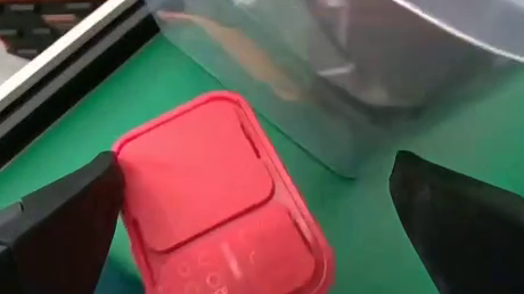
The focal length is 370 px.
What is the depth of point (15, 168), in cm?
20.0
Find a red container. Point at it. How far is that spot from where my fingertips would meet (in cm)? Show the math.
Where the fingertips would meet: at (256, 173), depth: about 11.0 cm
Red container: at (224, 202), depth: about 10.4 cm
Ahead = object depth - fingertip depth = 10.4 - 11.0 = -0.6 cm
Right of the fingertips: about -0.9 cm
Down from the fingertips: about 0.7 cm
Total distance = sqrt(ahead^2 + right^2 + down^2) = sqrt((-0.6)^2 + (-0.9)^2 + 0.7^2) = 1.3 cm
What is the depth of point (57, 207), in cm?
7.1
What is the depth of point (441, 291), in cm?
8.5
